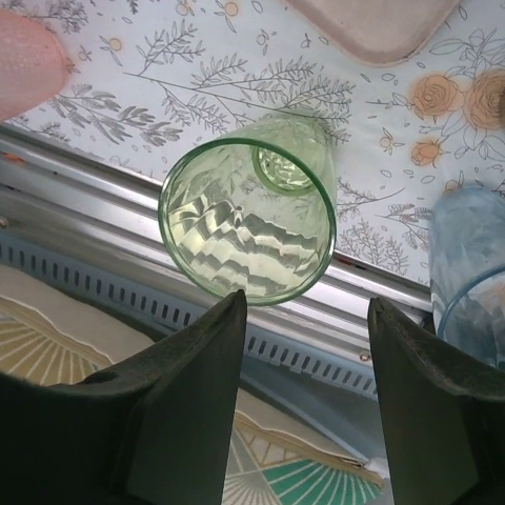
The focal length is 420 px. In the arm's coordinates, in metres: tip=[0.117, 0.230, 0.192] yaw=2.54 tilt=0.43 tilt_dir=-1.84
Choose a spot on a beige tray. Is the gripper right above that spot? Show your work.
Beige tray: pixel (380, 32)
Where the gripper would land: (322, 249)
Gap right in the picture ≈ 0.019 m
Gap up in the picture ≈ 0.092 m
Picture right, in the arm's axes = (cos(yaw), sin(yaw)) = (cos(2.54), sin(2.54)) = (-0.824, 0.566)
Picture up, in the arm's axes = (-sin(yaw), cos(yaw)) = (-0.566, -0.824)
Move = gap right × picture right + gap up × picture up = 0.019 × (-0.824, 0.566) + 0.092 × (-0.566, -0.824) = (-0.068, -0.065) m
Goal = tip + move = (0.117, 0.230) + (-0.068, -0.065) = (0.049, 0.165) m
Length of the move = √((-0.068)² + (-0.065)²) = 0.094 m
Lined up (within 0.02 m)? 0.094 ≥ 0.02, so no
